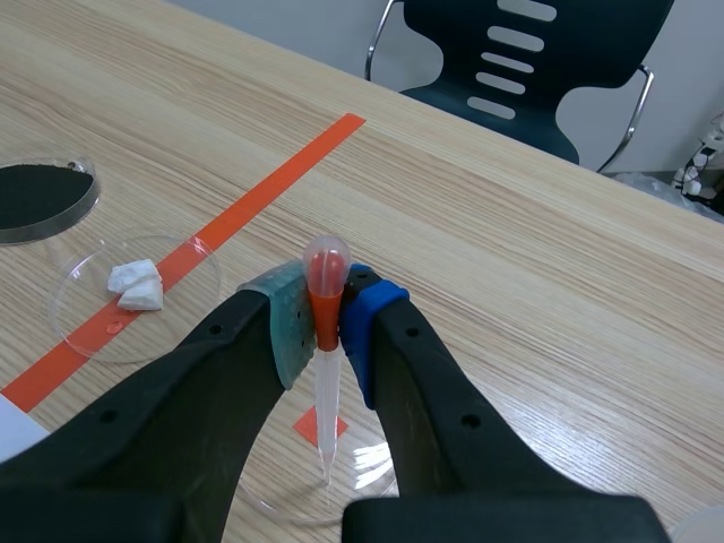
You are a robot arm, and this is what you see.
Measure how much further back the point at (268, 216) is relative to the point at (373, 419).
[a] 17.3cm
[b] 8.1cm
b

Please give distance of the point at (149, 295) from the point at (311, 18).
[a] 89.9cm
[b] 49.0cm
a

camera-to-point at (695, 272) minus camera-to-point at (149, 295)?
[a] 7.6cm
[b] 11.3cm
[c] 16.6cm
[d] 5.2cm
a

